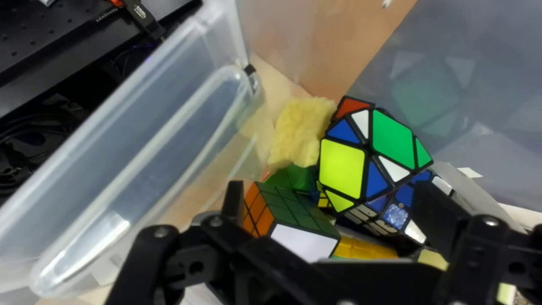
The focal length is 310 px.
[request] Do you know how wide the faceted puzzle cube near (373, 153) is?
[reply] 68 millimetres
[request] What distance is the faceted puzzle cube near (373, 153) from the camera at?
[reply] 190 millimetres
